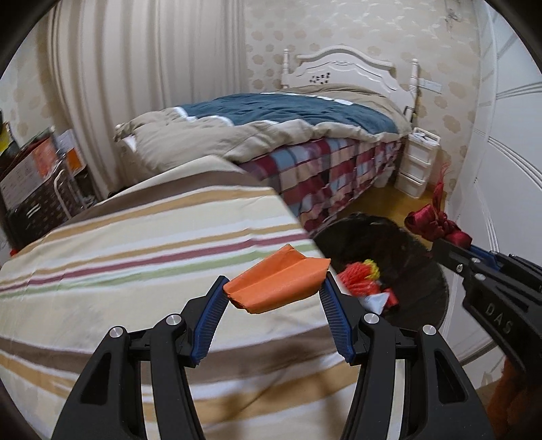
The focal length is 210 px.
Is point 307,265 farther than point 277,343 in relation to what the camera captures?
No

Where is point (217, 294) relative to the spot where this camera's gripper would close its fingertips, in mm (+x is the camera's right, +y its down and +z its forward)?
(-26, -2, -35)

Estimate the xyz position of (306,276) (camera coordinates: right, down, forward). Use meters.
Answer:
(0.017, 0.025, 0.105)

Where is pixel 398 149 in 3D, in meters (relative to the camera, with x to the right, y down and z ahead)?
(1.044, -0.645, 1.404)

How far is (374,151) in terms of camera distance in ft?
3.331

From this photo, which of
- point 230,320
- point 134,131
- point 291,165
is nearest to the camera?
point 230,320

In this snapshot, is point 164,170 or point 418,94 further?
point 418,94

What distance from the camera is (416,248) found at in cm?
34.2

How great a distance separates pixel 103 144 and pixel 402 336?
2.053m

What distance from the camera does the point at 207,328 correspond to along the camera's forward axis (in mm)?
77

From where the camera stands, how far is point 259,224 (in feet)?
0.888

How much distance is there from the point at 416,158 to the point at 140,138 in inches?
72.29

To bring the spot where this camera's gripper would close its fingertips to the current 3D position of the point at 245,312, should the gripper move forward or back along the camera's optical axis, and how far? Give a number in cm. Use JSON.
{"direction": "forward", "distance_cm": 4.6}

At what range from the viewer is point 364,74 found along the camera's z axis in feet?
4.818

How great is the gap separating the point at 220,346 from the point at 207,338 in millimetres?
95

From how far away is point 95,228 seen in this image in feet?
0.859

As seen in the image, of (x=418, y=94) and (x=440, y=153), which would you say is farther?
(x=440, y=153)

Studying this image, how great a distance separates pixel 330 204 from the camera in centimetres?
81.5

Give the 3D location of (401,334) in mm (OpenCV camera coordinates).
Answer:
(54, 45, 66)

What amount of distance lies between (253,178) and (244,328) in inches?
10.06

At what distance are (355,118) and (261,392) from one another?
0.975 m

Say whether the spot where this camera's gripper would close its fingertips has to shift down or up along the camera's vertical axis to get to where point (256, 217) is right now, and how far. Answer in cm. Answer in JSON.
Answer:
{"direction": "up", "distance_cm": 4.8}

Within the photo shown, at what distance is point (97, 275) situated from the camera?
0.197m

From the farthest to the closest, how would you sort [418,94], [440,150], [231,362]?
[440,150] > [418,94] > [231,362]

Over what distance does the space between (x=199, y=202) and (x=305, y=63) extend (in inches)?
96.07

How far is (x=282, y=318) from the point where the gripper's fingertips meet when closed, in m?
0.061

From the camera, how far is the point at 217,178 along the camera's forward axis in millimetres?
329
